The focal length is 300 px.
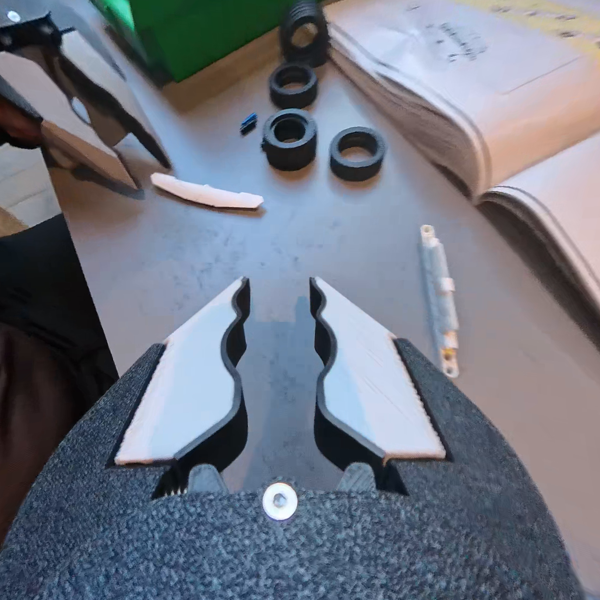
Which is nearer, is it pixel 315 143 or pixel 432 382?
pixel 432 382

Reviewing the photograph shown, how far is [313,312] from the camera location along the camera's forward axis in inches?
5.58

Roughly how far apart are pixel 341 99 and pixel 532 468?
304 mm

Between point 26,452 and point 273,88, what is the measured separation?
1.130 ft

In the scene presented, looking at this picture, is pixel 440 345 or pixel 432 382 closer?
pixel 432 382

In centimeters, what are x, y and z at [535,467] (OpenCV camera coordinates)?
(12.6, 9.0, 16.5)

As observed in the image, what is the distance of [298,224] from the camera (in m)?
0.229

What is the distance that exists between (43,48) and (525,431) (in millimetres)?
402

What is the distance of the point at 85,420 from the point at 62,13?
29.9cm

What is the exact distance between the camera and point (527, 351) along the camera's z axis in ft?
0.616

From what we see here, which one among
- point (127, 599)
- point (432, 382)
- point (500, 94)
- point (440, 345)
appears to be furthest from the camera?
point (500, 94)

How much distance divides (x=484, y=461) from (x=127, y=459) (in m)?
0.074

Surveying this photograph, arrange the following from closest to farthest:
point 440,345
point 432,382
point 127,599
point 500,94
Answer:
point 127,599 < point 432,382 < point 440,345 < point 500,94

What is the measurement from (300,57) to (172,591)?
36.1 centimetres

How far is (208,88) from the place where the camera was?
28.9 cm

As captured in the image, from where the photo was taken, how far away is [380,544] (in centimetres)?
4.6

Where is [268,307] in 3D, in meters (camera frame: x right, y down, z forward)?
(-0.023, 0.006, 0.204)

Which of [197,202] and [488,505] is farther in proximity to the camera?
[197,202]

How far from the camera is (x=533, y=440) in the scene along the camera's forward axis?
169 mm

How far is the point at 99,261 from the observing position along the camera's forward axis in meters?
0.223

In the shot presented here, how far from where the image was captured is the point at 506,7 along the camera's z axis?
262 mm

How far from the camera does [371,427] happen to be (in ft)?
0.226

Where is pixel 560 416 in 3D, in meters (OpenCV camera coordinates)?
(0.145, 0.066, 0.174)
